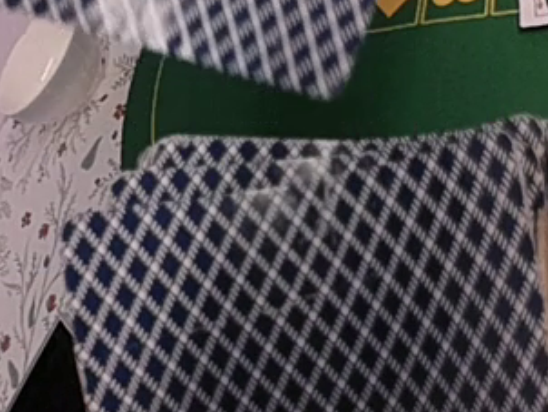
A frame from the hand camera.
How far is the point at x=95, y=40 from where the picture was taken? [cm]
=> Looks like 53.4 cm.
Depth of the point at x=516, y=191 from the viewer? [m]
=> 0.064 m.
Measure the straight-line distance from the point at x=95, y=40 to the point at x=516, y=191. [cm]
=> About 52.7 cm apart.
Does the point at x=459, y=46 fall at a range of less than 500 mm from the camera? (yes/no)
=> yes
